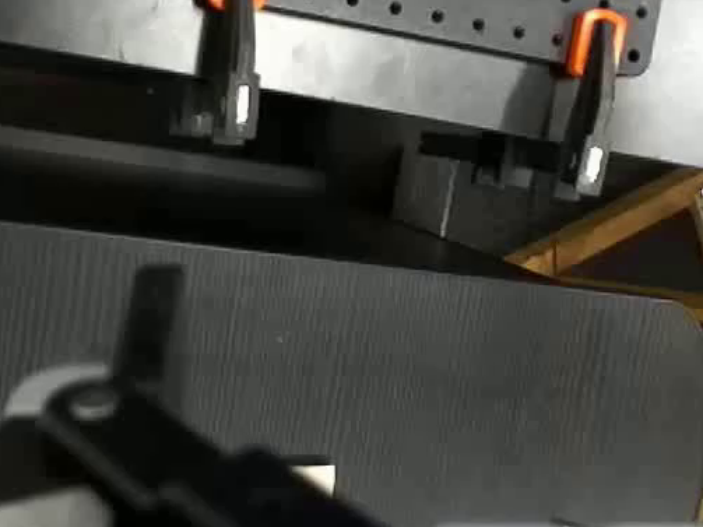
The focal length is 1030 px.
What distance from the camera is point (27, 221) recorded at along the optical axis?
53.8 cm

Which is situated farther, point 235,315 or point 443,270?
point 443,270

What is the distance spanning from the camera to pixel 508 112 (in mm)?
613

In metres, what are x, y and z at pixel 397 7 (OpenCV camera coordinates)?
(0.026, -0.145, 0.573)

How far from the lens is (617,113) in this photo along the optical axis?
64.1 centimetres

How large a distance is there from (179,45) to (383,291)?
185mm

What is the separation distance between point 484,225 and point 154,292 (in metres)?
1.526

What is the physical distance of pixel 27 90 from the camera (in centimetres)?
126.6

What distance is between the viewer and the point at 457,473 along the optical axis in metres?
0.643

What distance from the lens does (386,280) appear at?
1.982 ft

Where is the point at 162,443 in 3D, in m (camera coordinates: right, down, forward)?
(-0.020, 0.019, 0.109)

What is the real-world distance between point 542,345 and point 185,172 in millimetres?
689

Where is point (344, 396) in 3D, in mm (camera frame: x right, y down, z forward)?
(-5, 77, 609)

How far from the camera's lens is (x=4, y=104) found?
4.132 ft

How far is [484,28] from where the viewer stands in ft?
1.940

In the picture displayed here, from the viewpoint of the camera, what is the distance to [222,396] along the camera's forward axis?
0.584 m

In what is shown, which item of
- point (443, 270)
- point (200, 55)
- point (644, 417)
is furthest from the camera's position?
point (644, 417)

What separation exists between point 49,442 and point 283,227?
58.6cm

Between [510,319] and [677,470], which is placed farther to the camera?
[677,470]

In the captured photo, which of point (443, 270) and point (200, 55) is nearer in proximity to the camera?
point (200, 55)

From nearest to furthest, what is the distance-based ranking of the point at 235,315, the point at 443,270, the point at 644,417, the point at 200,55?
the point at 200,55 → the point at 235,315 → the point at 443,270 → the point at 644,417

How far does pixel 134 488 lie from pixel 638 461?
0.628 metres

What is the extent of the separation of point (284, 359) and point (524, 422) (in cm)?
16.2
